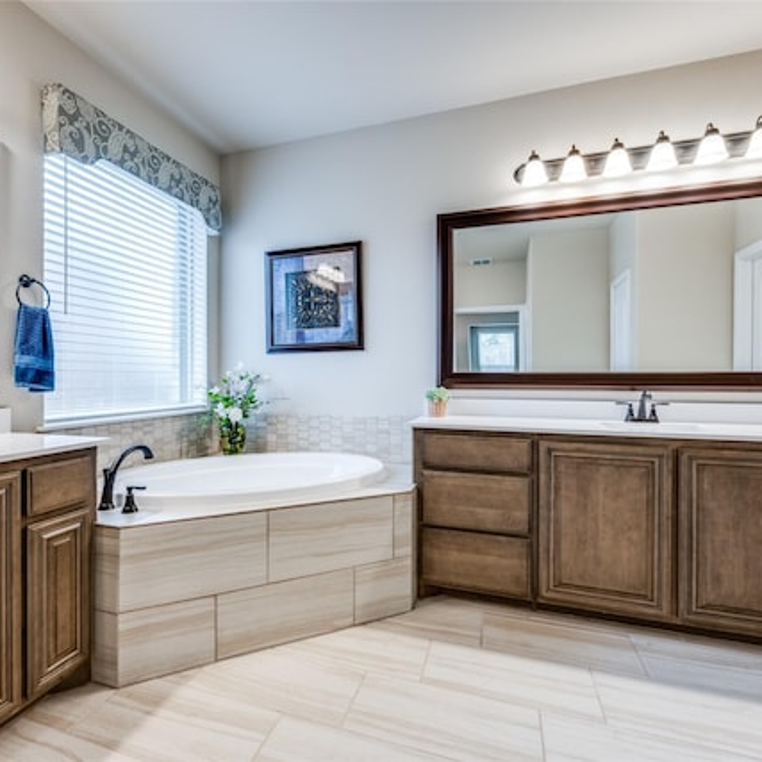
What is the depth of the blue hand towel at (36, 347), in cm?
205.1
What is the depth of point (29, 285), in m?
2.119
